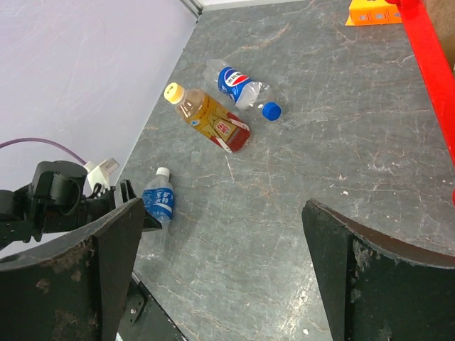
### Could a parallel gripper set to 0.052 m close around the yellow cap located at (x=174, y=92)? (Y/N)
Y

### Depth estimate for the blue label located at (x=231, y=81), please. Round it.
55 cm

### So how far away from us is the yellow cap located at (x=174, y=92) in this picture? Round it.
43 cm

